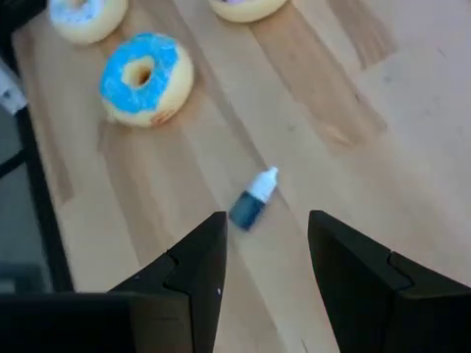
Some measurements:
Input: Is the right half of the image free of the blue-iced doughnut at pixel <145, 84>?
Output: yes
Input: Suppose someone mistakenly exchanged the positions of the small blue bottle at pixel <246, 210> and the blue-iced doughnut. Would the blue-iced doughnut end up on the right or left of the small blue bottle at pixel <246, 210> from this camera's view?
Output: right
